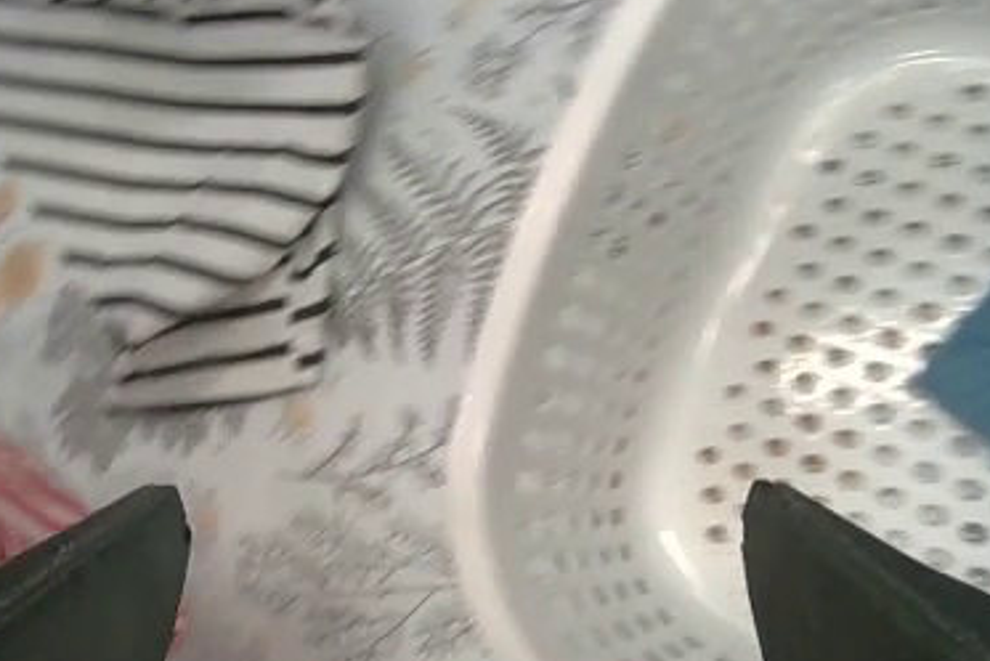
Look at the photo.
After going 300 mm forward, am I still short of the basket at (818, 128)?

nope

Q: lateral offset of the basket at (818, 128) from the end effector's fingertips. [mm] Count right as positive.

+108

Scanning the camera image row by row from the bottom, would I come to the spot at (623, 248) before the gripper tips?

nope

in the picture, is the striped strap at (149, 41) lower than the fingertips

nope

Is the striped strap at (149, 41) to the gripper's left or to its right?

left

